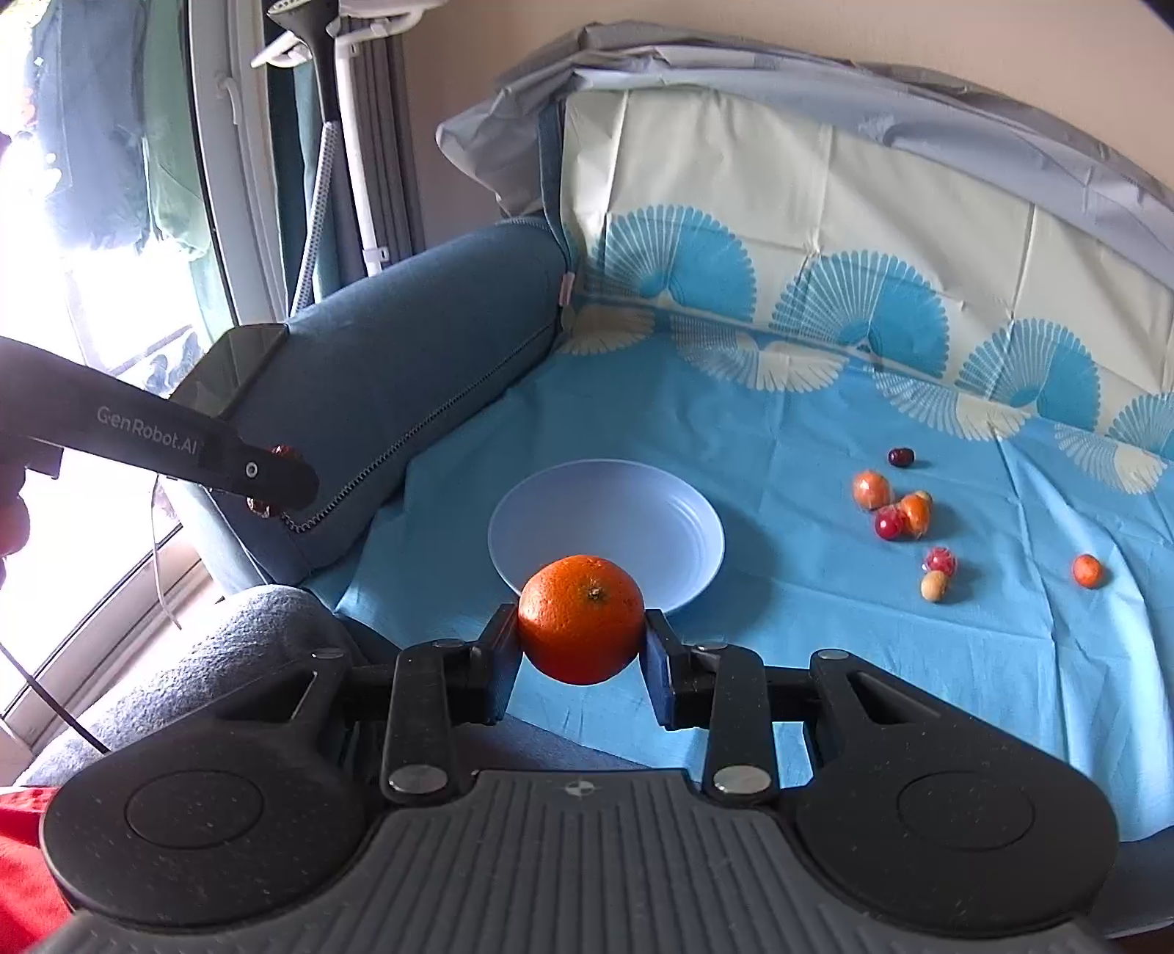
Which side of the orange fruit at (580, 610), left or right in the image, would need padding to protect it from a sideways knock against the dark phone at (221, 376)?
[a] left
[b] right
a
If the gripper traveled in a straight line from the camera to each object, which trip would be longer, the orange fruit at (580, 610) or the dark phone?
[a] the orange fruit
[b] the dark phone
b
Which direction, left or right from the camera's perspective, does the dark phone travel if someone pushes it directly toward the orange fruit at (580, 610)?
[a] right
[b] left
a
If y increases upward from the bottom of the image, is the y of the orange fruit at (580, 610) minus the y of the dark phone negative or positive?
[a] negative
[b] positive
a
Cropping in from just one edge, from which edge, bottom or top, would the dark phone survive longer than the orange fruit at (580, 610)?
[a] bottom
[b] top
a
